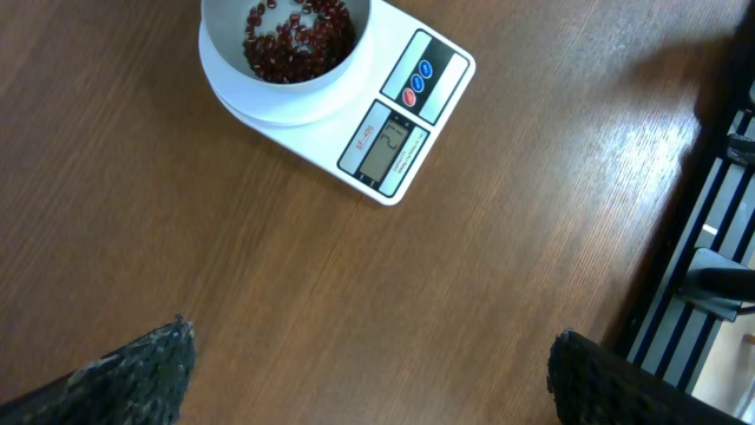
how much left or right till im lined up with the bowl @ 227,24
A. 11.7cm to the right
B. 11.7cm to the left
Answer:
B
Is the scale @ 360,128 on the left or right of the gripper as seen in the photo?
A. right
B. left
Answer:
B
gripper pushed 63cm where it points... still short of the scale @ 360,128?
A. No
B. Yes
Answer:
A
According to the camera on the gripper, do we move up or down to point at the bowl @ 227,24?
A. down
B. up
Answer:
B
